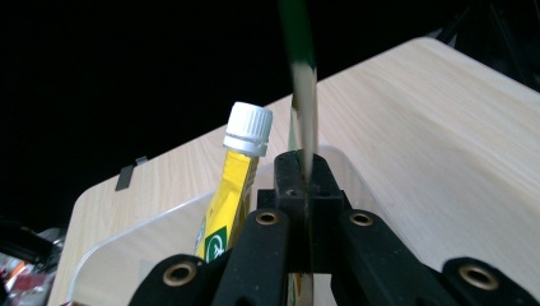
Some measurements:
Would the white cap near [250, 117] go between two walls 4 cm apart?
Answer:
Yes
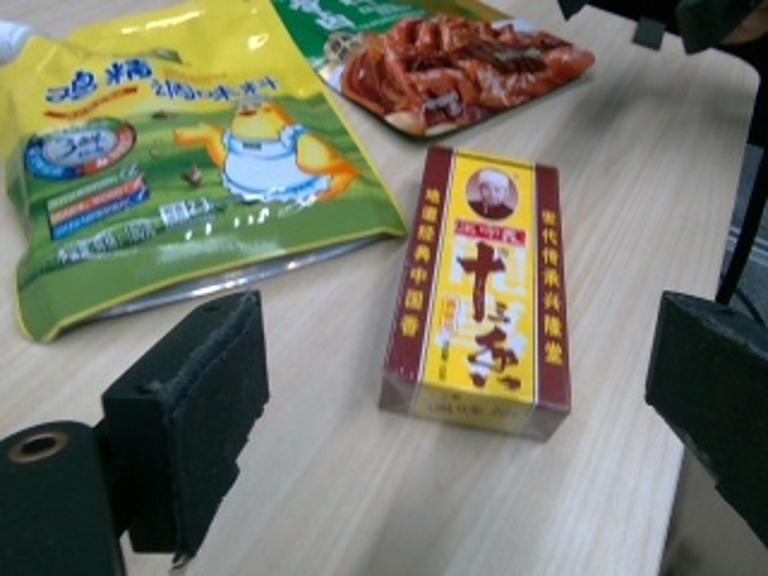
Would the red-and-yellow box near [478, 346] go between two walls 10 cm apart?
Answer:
Yes
